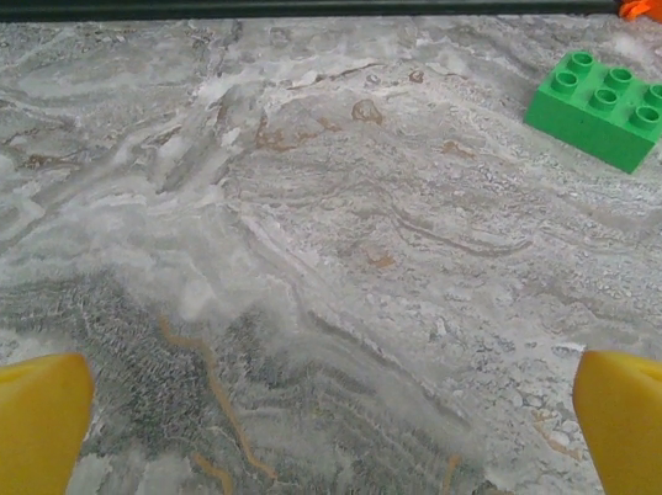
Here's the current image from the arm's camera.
Input: If the robot shifts sideways to the camera's left, does it go toward or away from the green brick at [602, 108]? Answer in JSON.
Output: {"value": "away from"}
Input: After mirroring the image top-to-bottom, on which side of the gripper, left or right, would the green brick at [602, 108] sit? Answer in JSON.
Output: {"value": "right"}
